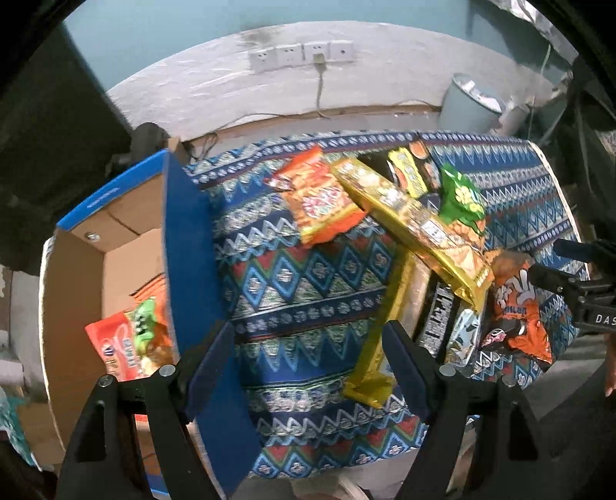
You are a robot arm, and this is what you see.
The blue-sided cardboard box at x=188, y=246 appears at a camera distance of 19.1 centimetres.
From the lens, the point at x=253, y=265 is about 24.8 centimetres away.
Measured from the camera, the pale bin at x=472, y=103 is 50.8 centimetres away.
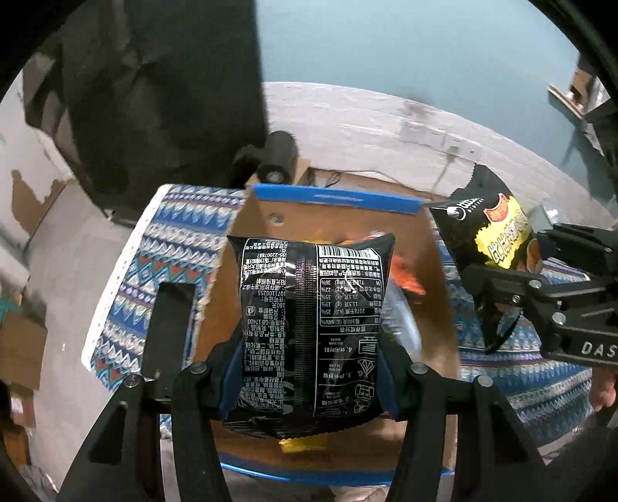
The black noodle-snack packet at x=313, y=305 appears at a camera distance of 9.8 centimetres.
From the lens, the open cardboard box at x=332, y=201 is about 29.4 centimetres away.
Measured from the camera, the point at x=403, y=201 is 27.5 centimetres away.
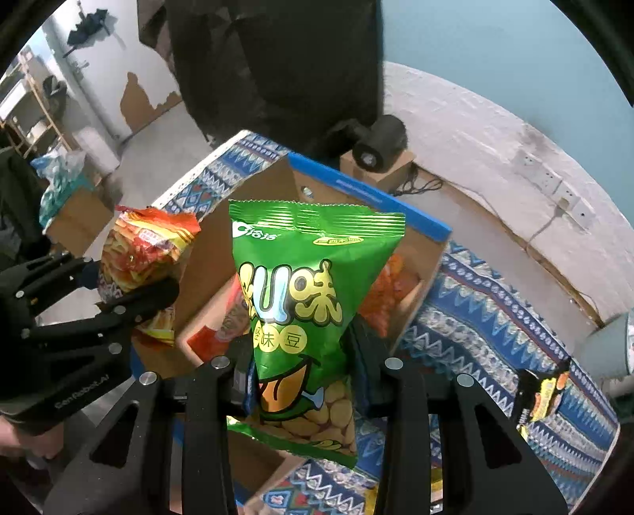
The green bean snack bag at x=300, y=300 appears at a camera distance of 8.0 centimetres.
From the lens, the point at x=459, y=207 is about 77.0 centimetres away.
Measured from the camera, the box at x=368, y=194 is 25.6 centimetres away.
